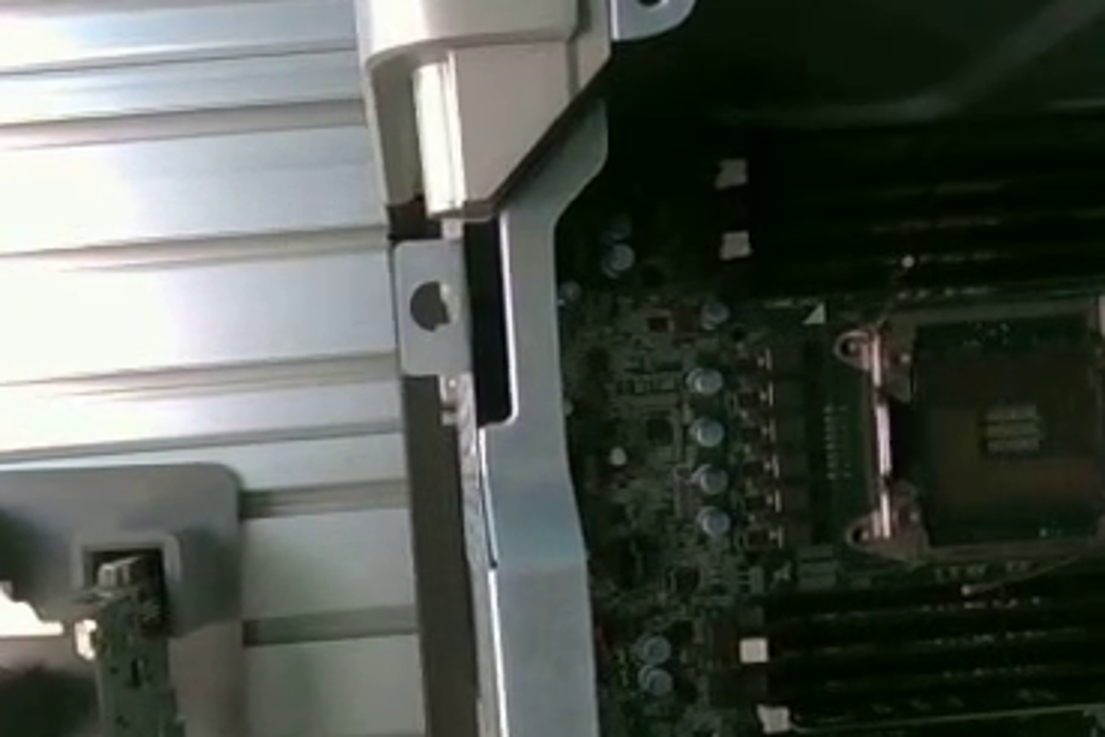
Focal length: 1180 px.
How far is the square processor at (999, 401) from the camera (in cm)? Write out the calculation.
Physical size: about 7.3 cm
Endpoints: (993, 307), (1009, 552)
Apparent size = sqrt((1009 - 993)^2 + (552 - 307)^2) = 246 px
Distance = focal length * physical size / apparent size = 1180 * 7.3 / 246 = 35.0 cm
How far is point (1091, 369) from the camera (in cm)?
34.9
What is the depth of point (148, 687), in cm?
31.6
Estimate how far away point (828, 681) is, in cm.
34.6
